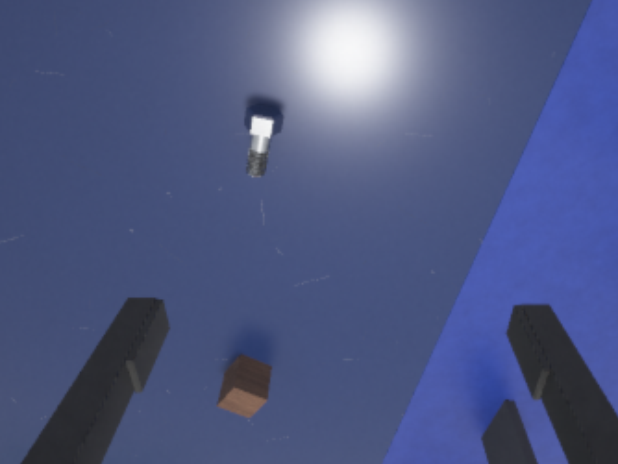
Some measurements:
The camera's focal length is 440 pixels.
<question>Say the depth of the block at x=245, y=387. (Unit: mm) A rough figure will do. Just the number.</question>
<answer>496</answer>
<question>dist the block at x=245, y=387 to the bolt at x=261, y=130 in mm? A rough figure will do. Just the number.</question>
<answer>295</answer>
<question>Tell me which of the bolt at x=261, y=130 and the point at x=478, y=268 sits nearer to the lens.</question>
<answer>bolt at x=261, y=130</answer>
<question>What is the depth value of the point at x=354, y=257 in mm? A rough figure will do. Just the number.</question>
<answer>423</answer>
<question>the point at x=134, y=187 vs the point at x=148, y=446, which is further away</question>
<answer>point at x=148, y=446</answer>
